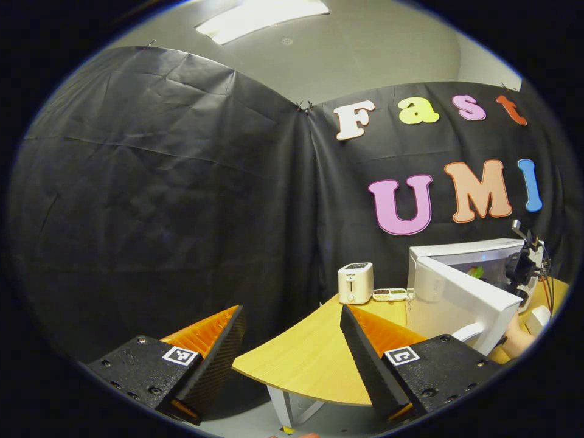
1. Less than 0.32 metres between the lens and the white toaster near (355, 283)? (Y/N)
N
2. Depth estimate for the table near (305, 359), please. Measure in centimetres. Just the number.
33.0
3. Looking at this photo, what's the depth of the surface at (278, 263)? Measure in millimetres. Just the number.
743
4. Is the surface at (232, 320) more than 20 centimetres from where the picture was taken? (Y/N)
N
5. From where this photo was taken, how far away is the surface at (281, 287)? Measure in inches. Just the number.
29.0
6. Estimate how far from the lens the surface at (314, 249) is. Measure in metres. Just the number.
0.966
